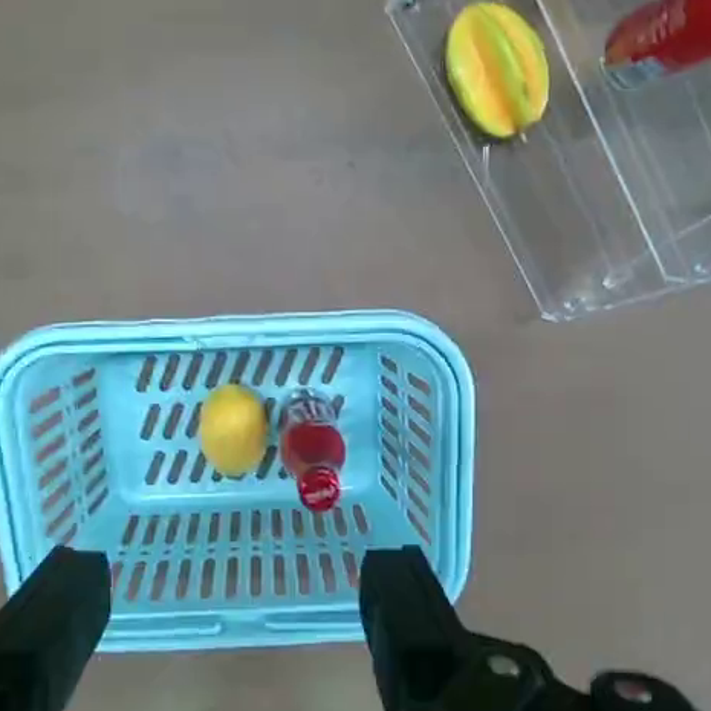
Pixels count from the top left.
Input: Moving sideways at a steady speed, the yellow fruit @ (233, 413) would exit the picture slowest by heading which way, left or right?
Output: right
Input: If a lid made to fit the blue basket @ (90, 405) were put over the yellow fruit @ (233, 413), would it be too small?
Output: no
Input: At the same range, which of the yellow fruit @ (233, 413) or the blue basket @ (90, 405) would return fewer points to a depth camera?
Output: the yellow fruit
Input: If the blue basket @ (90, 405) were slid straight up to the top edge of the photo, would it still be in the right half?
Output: no
